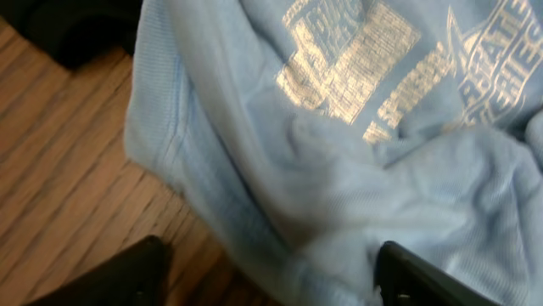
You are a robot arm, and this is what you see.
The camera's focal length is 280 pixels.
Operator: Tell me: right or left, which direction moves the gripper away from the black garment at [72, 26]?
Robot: right
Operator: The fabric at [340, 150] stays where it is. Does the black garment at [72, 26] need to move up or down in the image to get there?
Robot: down
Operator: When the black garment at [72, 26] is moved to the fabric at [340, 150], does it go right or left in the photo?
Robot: right
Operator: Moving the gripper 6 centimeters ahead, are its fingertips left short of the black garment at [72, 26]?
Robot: No
